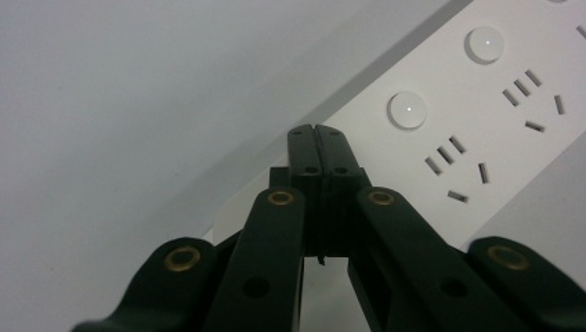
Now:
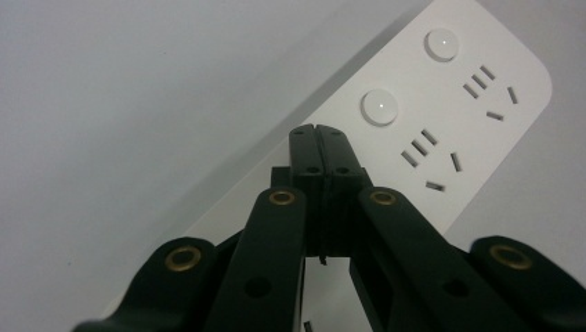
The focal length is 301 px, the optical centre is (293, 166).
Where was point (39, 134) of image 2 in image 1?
[153, 60]
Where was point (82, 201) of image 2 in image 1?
[189, 122]
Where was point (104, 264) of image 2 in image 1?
[206, 179]
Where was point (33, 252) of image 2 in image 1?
[149, 162]
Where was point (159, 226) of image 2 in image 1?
[255, 150]
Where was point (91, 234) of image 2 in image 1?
[196, 151]
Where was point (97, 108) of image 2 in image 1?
[203, 40]
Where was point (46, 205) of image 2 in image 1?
[159, 123]
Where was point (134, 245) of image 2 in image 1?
[233, 165]
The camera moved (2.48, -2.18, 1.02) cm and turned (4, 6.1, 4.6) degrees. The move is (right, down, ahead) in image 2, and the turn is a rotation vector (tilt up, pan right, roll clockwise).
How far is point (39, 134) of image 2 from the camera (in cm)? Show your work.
In image 1: (153, 60)
Lens distortion: small
With the camera's turn undone = (153, 60) rotated by (-4, -6.1, -4.6) degrees = (108, 91)
Disparity in x = 108 - 39 = 69 px
Pixels from centre = 108 - 293 = -185 px
Depth = (focal length · move right - pixels from centre · move ahead) / disparity = (301 · 2.48 - (-185) · 1.02) / 69 = (746.48 - (-188.7)) / 69 = 935.18 / 69 = 13.6 cm
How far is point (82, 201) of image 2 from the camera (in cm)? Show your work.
In image 1: (189, 122)
Lens distortion: small
With the camera's turn undone = (189, 122) rotated by (-4, -6.1, -4.6) degrees = (150, 152)
Disparity in x = 150 - 82 = 68 px
Pixels from centre = 150 - 293 = -143 px
Depth = (focal length · move right - pixels from centre · move ahead) / disparity = (301 · 2.48 - (-143) · 1.02) / 68 = (746.48 - (-145.86)) / 68 = 892.34 / 68 = 13.1 cm
